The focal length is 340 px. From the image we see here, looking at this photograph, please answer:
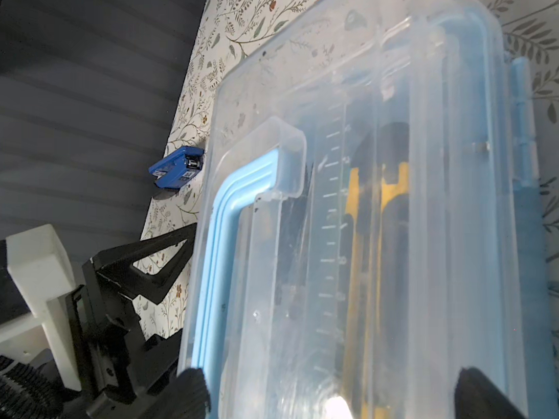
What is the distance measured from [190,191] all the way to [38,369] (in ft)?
1.103

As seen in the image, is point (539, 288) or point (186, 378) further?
point (539, 288)

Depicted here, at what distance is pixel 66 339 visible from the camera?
242 millimetres

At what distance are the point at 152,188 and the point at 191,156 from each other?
0.263 metres

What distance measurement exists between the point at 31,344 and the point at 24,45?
55.8 cm

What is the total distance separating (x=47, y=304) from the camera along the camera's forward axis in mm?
221

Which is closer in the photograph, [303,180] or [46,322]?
[303,180]

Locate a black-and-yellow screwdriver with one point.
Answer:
[362,233]

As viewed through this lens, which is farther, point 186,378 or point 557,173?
point 557,173

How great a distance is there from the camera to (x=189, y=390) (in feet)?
0.308

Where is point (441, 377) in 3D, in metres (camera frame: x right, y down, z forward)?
(0.053, 0.052, 0.108)

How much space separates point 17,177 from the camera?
2.150ft

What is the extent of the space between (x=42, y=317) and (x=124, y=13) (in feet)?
2.008

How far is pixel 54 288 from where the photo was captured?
0.216 m

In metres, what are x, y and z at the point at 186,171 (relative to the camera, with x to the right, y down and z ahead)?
(-0.134, -0.054, 0.544)

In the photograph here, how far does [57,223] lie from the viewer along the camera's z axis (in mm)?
702

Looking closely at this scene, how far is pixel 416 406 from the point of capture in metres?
0.109

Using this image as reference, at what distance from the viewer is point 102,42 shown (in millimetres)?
663
